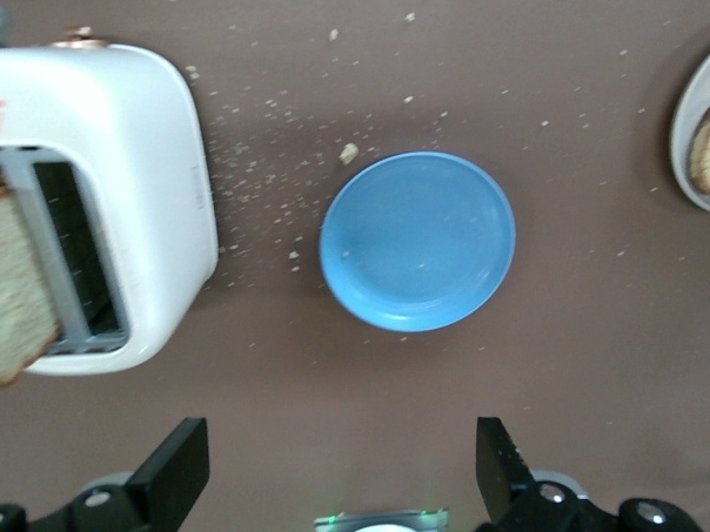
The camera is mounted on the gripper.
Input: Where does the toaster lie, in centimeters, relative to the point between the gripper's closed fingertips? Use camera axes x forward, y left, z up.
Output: (10.8, 15.4, 12.4)
